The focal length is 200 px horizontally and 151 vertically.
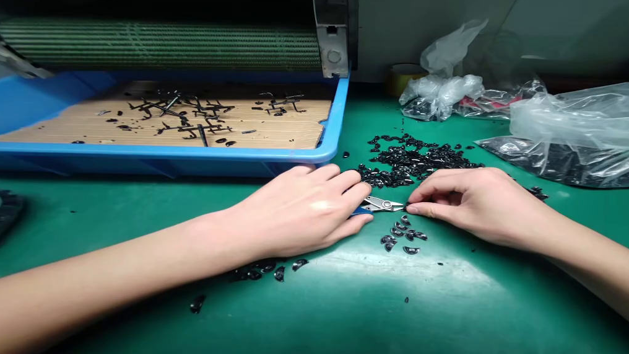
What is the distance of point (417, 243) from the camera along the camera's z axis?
0.186m

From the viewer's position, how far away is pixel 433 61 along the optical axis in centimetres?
35.4

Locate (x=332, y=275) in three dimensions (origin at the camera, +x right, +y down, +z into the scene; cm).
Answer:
(1.7, 12.0, 18.1)

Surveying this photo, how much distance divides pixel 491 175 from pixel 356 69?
469 mm

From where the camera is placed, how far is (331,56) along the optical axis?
0.296 metres

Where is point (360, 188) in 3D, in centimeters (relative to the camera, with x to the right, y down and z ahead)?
(4.5, 1.6, 19.1)

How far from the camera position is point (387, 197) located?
233 millimetres

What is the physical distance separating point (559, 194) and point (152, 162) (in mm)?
535

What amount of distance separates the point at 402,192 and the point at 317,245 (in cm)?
13.2

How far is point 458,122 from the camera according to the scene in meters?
0.329

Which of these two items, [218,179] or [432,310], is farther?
[218,179]

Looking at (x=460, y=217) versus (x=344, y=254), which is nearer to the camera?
(x=460, y=217)

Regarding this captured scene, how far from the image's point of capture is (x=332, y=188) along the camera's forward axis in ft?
0.588

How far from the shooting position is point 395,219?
20.8 cm

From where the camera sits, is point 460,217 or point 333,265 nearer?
point 460,217

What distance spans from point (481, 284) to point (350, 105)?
1.429 ft

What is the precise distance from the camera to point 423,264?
0.564 feet

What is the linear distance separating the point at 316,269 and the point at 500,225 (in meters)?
0.168

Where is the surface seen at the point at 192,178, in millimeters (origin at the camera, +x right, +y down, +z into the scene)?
(-157, 4, 305)

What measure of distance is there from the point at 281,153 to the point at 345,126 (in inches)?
7.60

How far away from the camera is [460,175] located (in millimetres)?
160
